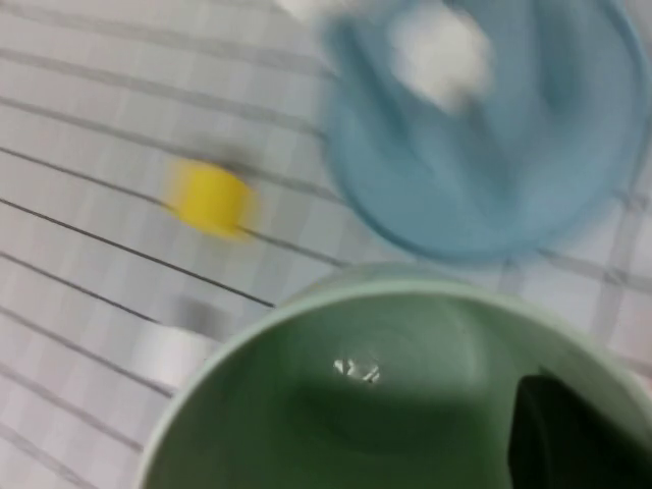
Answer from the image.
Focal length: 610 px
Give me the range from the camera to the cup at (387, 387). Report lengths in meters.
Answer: 0.185 meters
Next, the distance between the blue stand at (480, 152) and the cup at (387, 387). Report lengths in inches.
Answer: 8.6 inches
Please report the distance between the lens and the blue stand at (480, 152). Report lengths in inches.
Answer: 14.4 inches
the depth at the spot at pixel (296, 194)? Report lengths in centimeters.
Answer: 41.5 centimeters
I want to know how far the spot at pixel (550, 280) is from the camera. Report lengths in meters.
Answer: 0.345 meters
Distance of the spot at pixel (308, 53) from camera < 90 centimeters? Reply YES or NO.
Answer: YES
